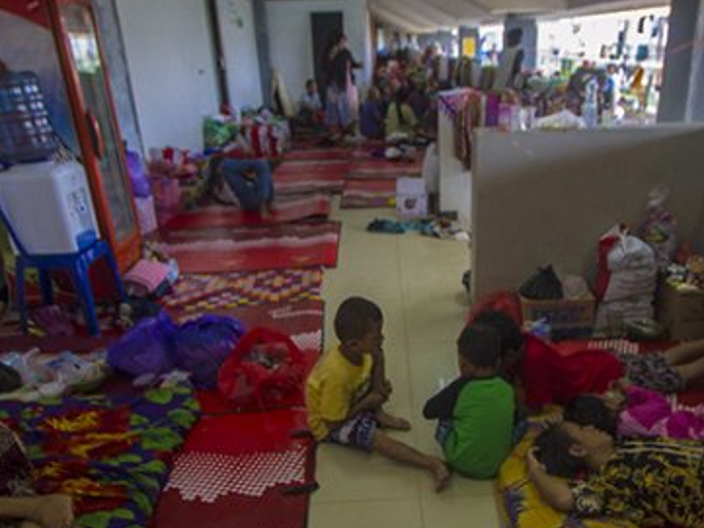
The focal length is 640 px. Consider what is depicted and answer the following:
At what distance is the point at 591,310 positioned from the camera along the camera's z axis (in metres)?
3.62

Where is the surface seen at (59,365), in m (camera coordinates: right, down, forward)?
(-1.51, 0.55, 3.48)

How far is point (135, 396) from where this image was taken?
3.25 m

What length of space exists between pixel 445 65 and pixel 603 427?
9992 millimetres

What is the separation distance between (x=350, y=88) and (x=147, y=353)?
28.9ft

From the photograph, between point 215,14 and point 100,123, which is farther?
point 215,14

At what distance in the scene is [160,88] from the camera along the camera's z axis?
786 centimetres

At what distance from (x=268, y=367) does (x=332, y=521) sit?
1059 mm

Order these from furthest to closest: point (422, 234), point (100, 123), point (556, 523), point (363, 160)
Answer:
point (363, 160)
point (422, 234)
point (100, 123)
point (556, 523)

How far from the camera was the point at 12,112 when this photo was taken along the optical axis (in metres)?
4.11

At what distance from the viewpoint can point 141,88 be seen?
23.7 ft

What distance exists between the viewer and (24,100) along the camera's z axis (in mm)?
4133

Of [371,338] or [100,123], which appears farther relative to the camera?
[100,123]

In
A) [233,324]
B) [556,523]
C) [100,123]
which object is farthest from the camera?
[100,123]

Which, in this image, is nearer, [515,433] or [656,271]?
[515,433]

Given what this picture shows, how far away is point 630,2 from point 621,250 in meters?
2.94

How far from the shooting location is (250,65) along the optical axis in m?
12.5

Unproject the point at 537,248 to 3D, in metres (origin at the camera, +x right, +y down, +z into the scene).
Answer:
(1.16, -0.09, 3.87)

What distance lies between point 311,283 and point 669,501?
3206 mm

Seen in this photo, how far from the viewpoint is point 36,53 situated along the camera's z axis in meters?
4.21

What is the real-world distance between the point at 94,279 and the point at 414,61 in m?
11.0

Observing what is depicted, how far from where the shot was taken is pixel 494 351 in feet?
8.23

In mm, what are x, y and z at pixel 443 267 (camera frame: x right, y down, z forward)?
(748, 50, 5013)
